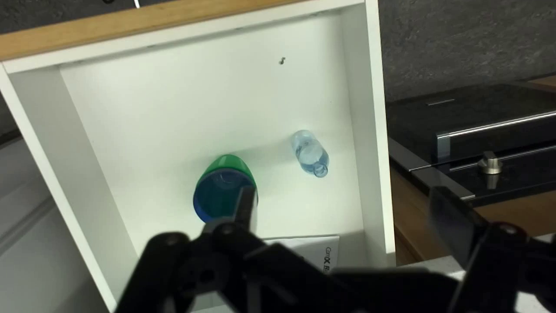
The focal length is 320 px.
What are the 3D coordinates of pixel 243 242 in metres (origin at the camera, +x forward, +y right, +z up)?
(0.108, -0.012, -0.029)

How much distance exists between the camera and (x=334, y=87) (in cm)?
43.8

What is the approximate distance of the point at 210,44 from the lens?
40.8cm

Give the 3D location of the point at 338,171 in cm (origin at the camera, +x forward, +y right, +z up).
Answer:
(48.2, 9.0, -2.0)

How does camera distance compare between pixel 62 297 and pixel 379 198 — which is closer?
pixel 379 198

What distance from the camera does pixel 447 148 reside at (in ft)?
2.059

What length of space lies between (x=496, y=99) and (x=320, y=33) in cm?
68.1

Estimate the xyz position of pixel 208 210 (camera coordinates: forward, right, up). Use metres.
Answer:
(0.402, -0.089, -0.066)

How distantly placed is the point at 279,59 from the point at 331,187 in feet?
0.674

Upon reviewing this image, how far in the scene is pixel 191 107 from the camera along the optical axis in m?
0.436

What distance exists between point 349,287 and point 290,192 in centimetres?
40.9

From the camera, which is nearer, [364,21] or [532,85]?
[364,21]

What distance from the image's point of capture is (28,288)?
46.2 centimetres

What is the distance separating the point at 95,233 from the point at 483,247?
44.3 centimetres

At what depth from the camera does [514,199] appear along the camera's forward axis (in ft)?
1.651

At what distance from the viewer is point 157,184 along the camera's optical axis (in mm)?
472

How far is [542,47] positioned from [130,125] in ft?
4.617

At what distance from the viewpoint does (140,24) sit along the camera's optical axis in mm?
294

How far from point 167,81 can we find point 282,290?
394 mm

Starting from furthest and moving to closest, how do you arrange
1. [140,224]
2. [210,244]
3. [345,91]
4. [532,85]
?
[532,85], [140,224], [345,91], [210,244]

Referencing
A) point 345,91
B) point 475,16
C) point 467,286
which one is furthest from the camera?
point 475,16

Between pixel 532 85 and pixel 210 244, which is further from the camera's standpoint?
pixel 532 85

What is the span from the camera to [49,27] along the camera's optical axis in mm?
288
